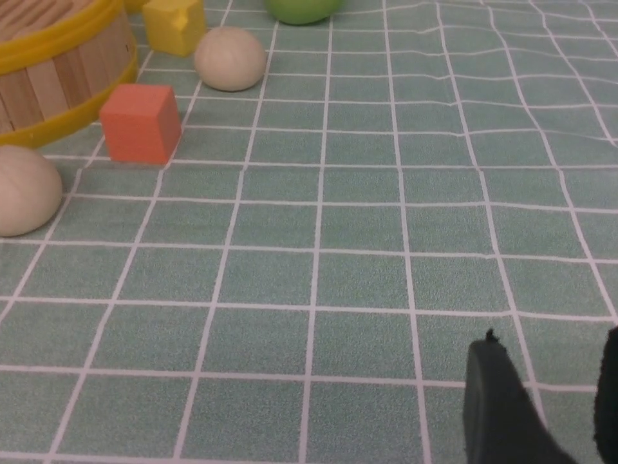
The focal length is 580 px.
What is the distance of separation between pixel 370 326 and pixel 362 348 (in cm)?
1.4

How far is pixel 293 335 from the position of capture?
0.913ft

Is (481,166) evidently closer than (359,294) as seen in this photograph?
No

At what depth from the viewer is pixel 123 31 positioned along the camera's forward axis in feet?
1.44

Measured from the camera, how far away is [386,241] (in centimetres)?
32.6

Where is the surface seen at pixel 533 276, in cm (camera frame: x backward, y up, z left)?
(-30.4, -2.3, -11.7)

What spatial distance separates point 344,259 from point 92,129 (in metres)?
0.21

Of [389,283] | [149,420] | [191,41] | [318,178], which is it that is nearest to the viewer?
[149,420]

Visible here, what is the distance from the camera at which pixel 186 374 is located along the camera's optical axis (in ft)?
0.86

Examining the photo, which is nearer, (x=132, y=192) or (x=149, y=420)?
(x=149, y=420)

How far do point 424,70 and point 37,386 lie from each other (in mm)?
369

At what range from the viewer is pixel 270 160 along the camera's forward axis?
388 mm

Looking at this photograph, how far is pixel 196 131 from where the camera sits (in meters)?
0.41

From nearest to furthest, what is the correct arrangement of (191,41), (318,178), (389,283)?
(389,283) → (318,178) → (191,41)

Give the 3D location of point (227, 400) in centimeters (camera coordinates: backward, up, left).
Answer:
(-25.3, -7.3, 3.5)

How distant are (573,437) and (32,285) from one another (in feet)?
0.87

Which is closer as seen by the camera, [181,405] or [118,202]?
[181,405]

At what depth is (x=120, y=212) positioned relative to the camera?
0.35 metres

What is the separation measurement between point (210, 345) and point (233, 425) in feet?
0.14

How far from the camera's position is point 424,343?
0.897 ft

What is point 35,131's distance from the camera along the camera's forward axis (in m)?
0.39

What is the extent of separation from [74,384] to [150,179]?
0.496 feet

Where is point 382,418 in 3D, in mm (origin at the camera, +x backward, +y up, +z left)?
(-245, -78, -31)
